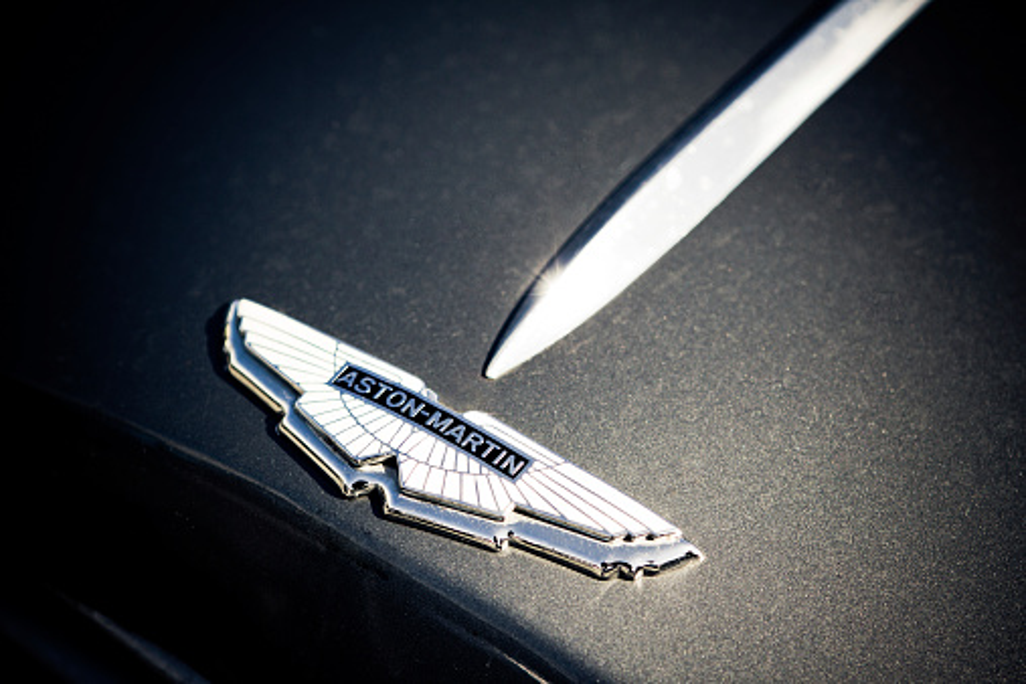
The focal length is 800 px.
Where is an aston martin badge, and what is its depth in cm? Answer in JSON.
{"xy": [440, 454], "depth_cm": 16.8}
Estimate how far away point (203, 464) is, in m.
0.173
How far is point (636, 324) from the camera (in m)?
0.183
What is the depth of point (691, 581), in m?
0.155
